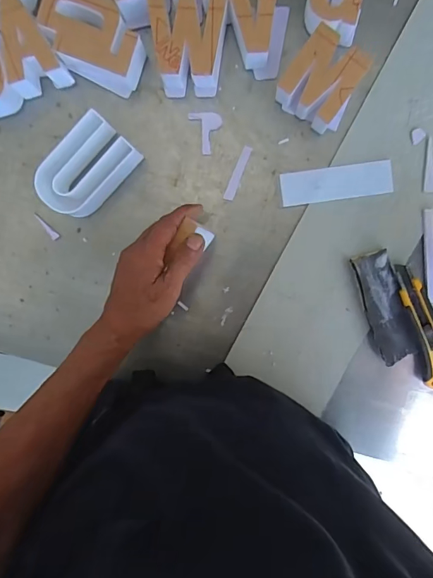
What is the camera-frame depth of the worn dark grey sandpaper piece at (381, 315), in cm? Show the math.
Edge pixels: (365, 254), (401, 360)
Actual size parallel to the image plane ≈ 13.6 cm
Size in pixels = sqrt((401 - 365)^2 + (360 - 254)^2) = 112 px
Focal length ≈ 440 px
Distance from the camera = focal length * actual size / size in pixels = 440 * 13.6 / 112 = 53.4 cm
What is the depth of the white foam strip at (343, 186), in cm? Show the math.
Edge pixels: (280, 191), (392, 176)
Actual size parallel to the image plane ≈ 13.5 cm
Size in pixels = sqrt((392 - 280)^2 + (191 - 176)^2) = 113 px
Distance from the camera = focal length * actual size / size in pixels = 440 * 13.5 / 113 = 52.6 cm
